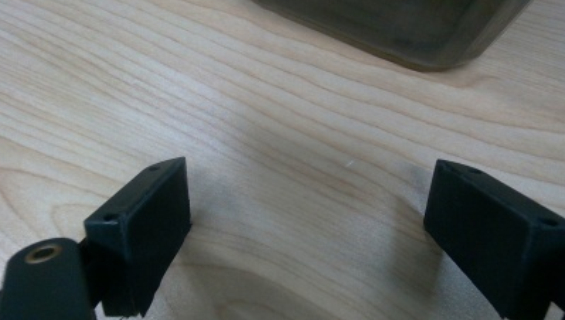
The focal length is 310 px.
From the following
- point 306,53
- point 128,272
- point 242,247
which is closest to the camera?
point 128,272

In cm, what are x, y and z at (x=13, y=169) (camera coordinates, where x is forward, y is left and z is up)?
(11.0, 9.8, -0.3)

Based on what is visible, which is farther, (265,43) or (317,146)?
(265,43)

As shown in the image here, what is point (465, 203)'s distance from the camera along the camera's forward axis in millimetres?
75

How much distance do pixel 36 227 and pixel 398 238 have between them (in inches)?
4.69

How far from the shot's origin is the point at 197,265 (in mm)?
95

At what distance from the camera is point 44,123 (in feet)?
0.392

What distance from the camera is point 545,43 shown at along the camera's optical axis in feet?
0.471

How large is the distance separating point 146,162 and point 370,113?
8.8 centimetres

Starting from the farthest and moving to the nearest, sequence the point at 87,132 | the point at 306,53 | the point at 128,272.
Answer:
1. the point at 306,53
2. the point at 87,132
3. the point at 128,272

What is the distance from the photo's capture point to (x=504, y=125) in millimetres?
121

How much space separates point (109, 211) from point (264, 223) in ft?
0.168

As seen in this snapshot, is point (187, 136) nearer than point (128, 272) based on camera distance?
No

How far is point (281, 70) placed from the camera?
13.4 centimetres

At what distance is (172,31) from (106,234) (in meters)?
0.117

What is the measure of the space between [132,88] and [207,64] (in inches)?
1.31

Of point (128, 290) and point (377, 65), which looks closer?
point (128, 290)

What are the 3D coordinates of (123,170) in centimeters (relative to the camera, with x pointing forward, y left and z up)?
(11.0, 5.7, -0.4)

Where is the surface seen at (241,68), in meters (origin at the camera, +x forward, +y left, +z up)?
(0.134, 0.018, 0.040)

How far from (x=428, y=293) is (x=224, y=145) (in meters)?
0.083

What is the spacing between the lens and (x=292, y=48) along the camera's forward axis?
0.461 feet

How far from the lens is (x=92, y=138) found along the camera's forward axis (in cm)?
11.6

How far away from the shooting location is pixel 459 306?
0.090 meters
